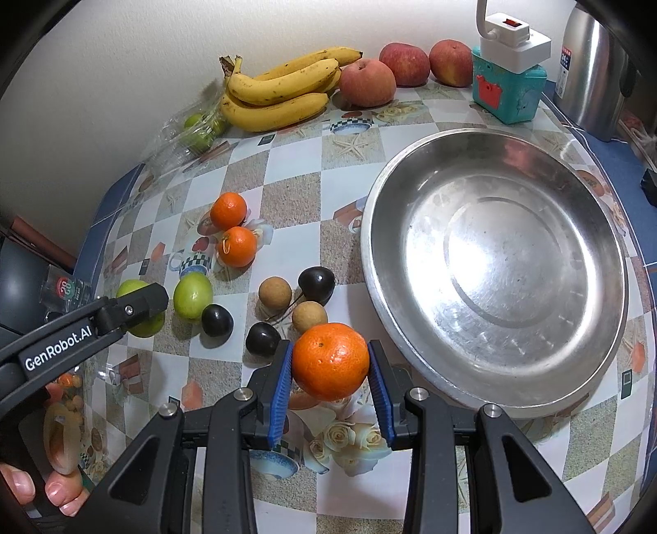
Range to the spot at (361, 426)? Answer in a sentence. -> Its depth is about 6.0 in.
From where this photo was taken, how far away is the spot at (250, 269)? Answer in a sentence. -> That's 8.9 in.
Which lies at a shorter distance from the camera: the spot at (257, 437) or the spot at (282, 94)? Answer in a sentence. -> The spot at (257, 437) is nearer the lens.
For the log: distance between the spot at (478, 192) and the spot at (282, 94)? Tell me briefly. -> Close to 10.4 in.
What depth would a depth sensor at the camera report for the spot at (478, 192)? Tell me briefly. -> Maybe 7.3 in.
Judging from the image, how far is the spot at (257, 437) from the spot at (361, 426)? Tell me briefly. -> Straight line: 4.5 in.
